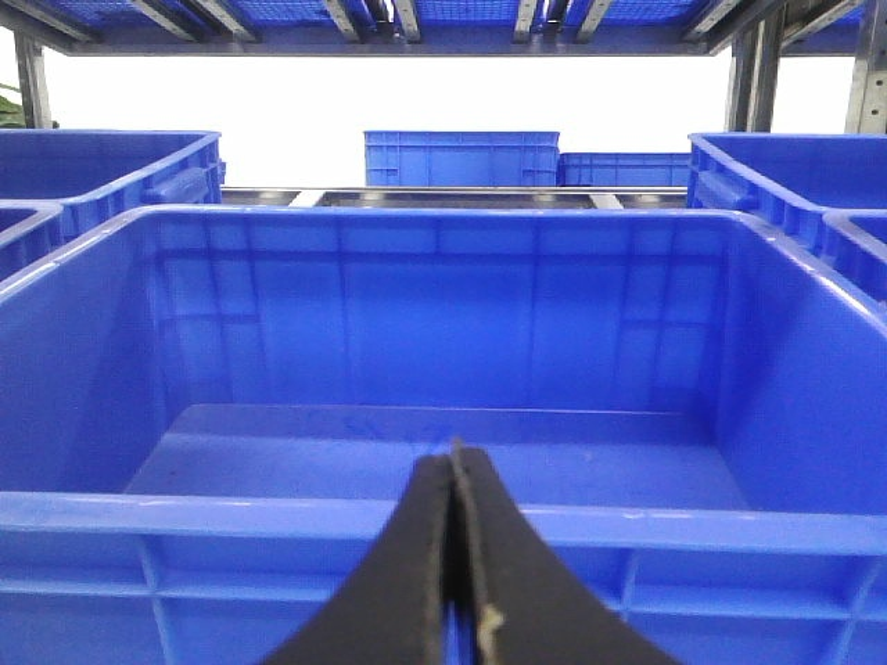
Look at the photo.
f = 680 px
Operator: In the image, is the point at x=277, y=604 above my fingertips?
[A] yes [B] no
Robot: [B]
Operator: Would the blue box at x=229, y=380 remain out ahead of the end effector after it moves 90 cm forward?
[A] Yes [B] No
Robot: [B]
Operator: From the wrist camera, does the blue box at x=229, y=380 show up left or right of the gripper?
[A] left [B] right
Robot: [A]
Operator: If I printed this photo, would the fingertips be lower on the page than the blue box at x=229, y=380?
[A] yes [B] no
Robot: [A]
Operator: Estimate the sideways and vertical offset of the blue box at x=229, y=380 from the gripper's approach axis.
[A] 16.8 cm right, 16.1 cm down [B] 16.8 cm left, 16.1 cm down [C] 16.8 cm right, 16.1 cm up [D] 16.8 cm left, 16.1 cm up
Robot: [B]
